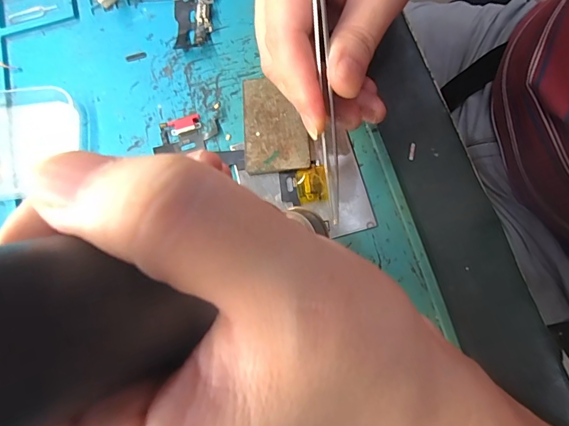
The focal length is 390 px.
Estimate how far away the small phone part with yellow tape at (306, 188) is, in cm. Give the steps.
Edges: (280, 190), (325, 180)
Physical span ≈ 2.6 cm
Apparent span = sqrt((325 - 280)^2 + (190 - 180)^2) = 46 px
Distance from the camera = focal length * physical span / apparent span = 390 * 2.6 / 46 = 22.0 cm
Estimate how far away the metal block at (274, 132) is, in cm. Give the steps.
Edges: (264, 77), (264, 174)
Physical span ≈ 5.6 cm
Apparent span = 174 - 77 = 97 px
Distance from the camera = focal length * physical span / apparent span = 390 * 5.6 / 97 = 22.5 cm
